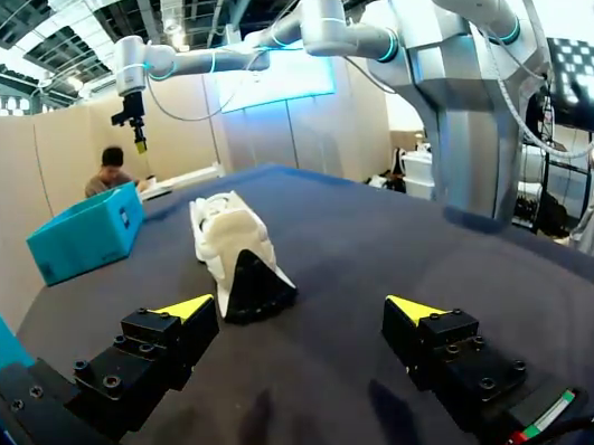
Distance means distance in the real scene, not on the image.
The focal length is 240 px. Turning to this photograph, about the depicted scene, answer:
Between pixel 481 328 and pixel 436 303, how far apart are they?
0.200ft

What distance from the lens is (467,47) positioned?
0.333 metres

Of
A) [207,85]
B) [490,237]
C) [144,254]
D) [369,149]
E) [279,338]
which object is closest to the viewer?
[279,338]

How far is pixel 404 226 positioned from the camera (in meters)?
0.379

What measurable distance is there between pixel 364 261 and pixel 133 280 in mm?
401

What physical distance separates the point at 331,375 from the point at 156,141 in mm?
2613

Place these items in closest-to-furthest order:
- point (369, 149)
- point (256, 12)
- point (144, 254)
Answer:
point (144, 254) → point (369, 149) → point (256, 12)

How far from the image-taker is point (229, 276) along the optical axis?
22.9 cm

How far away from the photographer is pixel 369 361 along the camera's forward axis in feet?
0.572

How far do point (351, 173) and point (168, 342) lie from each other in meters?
2.895

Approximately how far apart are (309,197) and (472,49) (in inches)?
23.20

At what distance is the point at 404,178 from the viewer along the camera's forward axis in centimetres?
238.4

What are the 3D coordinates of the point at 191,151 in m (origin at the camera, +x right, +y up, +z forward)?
(-1.101, 0.728, 2.218)

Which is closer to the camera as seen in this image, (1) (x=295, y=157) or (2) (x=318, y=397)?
(2) (x=318, y=397)

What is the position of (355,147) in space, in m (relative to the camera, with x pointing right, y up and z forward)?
(0.691, 0.893, 2.652)

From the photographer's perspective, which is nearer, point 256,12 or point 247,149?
point 247,149

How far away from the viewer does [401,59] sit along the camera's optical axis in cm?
54.8

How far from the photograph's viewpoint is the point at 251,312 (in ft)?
0.790

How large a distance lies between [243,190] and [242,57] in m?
0.516

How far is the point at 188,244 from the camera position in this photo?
1.537 feet

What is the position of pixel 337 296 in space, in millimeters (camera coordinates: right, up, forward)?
(46, -87, 263)

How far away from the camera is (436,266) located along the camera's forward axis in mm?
266
